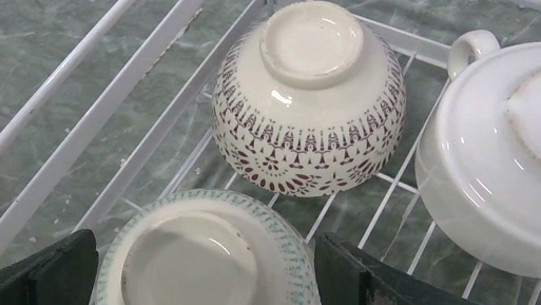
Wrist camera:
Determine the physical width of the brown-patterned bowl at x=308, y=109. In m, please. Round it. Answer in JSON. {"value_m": 0.10}
